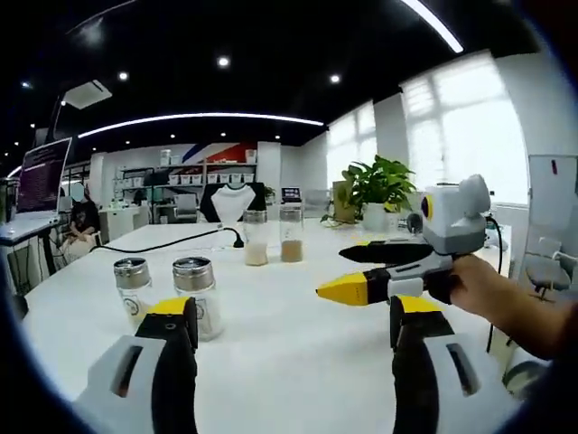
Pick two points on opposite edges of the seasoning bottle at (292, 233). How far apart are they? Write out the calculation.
Physical span: about 5.4 cm
Endpoints: (280, 233), (302, 233)
Span in pixels = 302 - 280 = 22 px
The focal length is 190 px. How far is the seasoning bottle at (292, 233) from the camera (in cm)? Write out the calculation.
Depth = focal length * physical span / span in pixels = 190 * 5.4 / 22 = 46.6 cm
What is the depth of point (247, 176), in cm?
502.9
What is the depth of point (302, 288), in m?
0.315
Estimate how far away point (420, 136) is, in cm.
202.7
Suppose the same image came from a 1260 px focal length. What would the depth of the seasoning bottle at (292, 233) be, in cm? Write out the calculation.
Depth = focal length * physical span / span in pixels = 1260 * 5.4 / 22 = 309.3 cm
